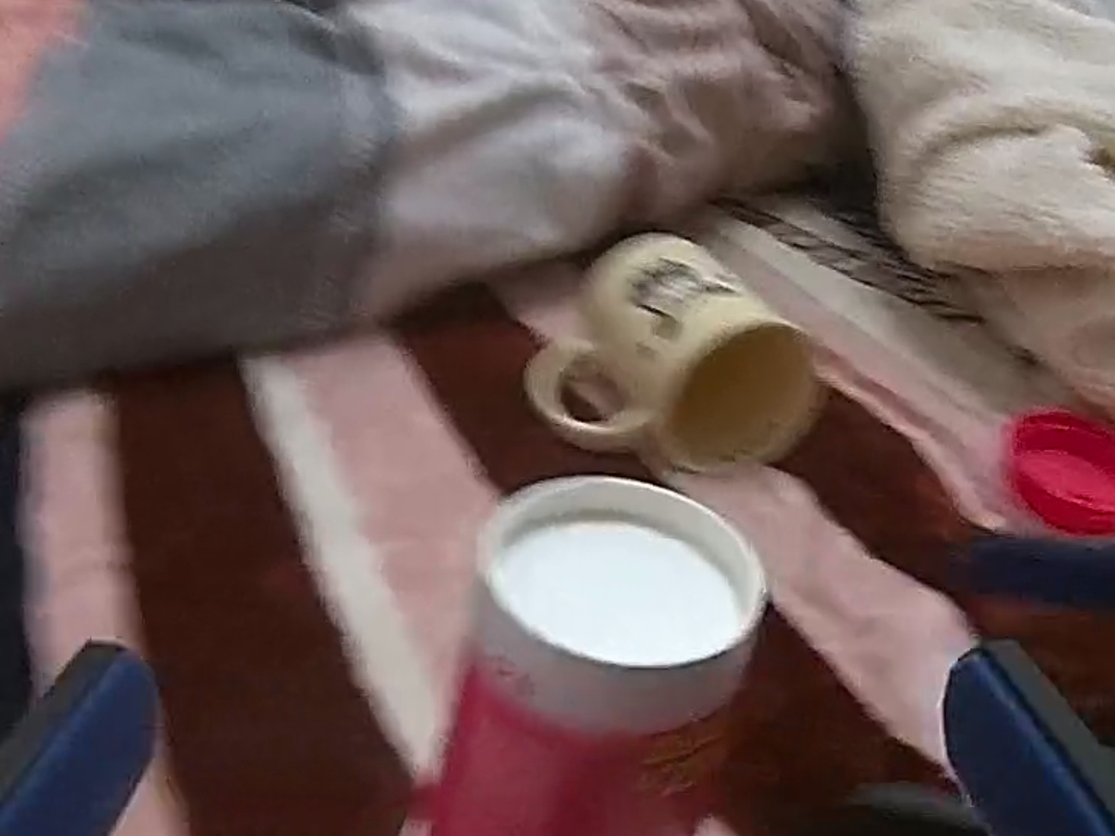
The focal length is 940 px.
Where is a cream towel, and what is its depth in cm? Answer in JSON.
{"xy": [1088, 150], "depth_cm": 48.1}
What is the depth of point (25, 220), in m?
0.374
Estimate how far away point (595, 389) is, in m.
0.454
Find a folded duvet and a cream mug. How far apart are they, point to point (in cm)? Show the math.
Folded duvet: pixel (67, 138), depth ≈ 39.9 cm
Cream mug: pixel (687, 356), depth ≈ 38.4 cm
Difference across the image ≈ 30.8 cm
Depth difference = 39.9 − 38.4 = 1.5 cm
Straight-line distance = √(difference across the image² + depth difference²) = √(30.8² + 1.5²) = 30.8 cm
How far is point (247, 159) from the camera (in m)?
0.422
